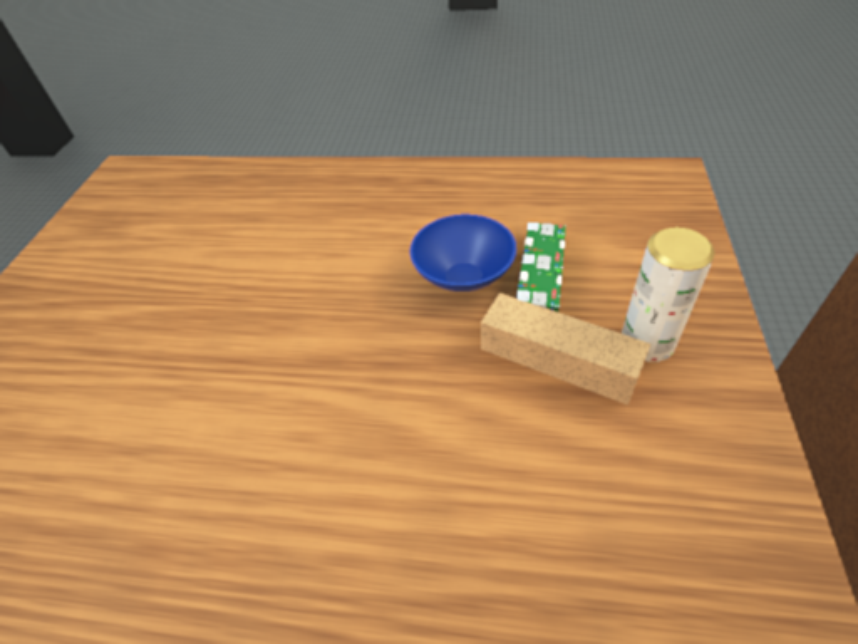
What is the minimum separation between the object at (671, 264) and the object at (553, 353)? Around 1 cm
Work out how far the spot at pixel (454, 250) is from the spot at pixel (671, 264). Around 27 cm
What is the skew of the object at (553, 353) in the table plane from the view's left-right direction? Around 29 degrees
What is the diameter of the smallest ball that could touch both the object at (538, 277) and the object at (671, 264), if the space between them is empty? Around 7 cm
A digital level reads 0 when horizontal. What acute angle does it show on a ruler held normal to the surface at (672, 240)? Around 90 degrees
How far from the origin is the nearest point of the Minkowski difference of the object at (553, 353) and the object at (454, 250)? Around 2 cm
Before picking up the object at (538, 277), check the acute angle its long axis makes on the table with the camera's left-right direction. Around 78 degrees
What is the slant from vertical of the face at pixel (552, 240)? Around 90 degrees
